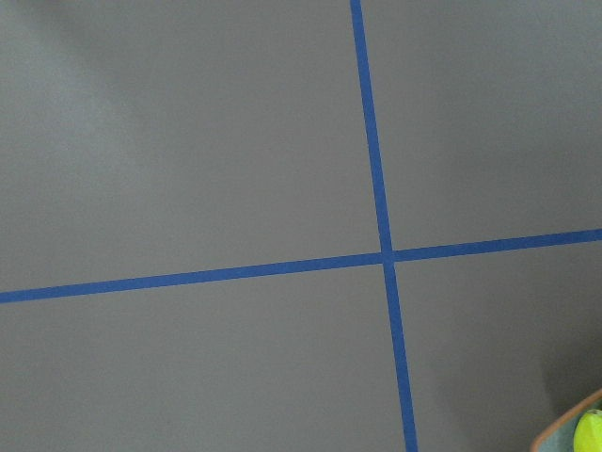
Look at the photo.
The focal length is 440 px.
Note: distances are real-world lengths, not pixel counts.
Operator: Now find how far the spot at (351, 115) is from the spot at (22, 199).
Robot: Approximately 324 mm.
Operator: Range to the spot at (22, 199)?
Robot: Approximately 418 mm.
Operator: In this photo, does the spot at (472, 328) lie less than 210 mm from the point the shot was taken from?
Robot: No.
